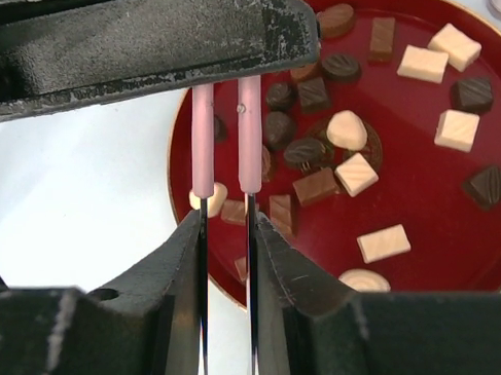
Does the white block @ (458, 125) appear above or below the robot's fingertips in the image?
Above.

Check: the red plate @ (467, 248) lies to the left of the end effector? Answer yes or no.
No.

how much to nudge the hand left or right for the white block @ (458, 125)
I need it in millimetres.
177 mm right.

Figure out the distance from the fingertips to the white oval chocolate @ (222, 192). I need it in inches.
About 8.3 in.

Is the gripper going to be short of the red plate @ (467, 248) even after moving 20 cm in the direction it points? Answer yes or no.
No.

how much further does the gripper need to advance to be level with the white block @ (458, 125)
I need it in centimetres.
About 14.2 cm.

